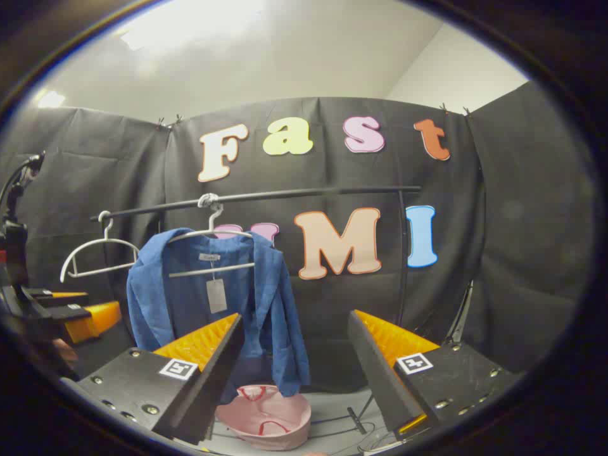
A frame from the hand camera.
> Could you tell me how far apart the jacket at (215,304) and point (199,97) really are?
Approximately 155 cm.
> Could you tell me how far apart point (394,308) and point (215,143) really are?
Approximately 129 cm.
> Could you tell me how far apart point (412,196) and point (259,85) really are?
Approximately 130 cm.
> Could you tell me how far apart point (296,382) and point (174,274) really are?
Approximately 52 cm.
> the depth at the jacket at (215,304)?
Approximately 42 cm.
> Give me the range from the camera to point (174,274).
Approximately 35 cm.
